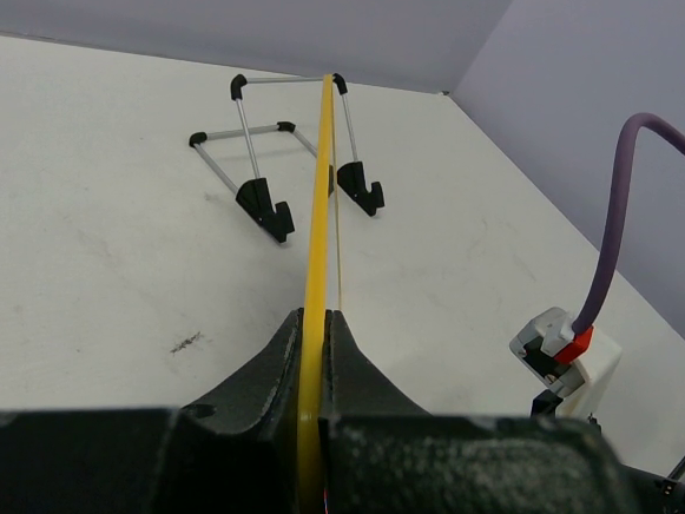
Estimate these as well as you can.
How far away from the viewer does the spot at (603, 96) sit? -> About 79.5cm
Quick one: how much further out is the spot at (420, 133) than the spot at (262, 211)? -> About 33.1cm
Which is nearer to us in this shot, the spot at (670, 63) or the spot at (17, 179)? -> The spot at (17, 179)
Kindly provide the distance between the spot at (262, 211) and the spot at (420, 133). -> About 42.3cm
